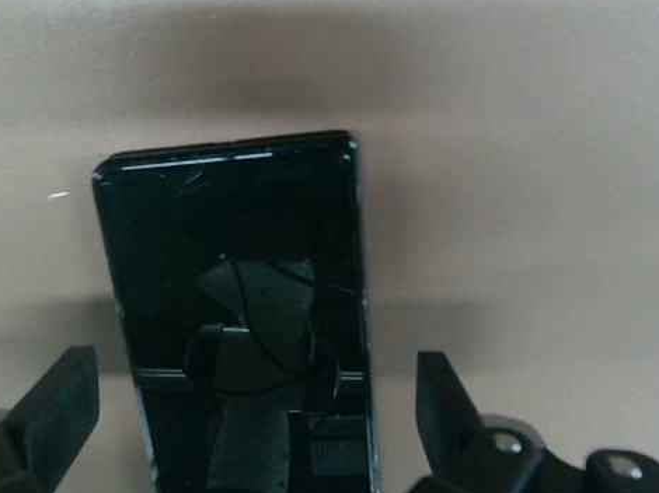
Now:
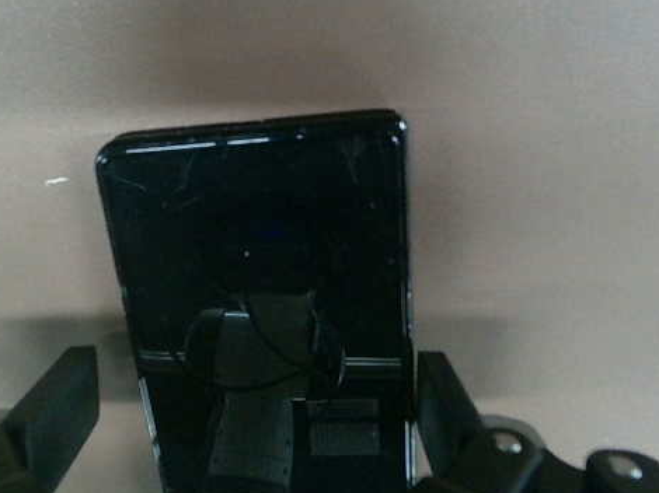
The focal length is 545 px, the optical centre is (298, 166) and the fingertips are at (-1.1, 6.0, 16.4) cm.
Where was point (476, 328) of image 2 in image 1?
[451, 311]
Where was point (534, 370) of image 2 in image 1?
[509, 347]
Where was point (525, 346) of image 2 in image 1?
[498, 326]
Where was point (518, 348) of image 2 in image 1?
[491, 327]
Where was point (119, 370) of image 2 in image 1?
[117, 363]
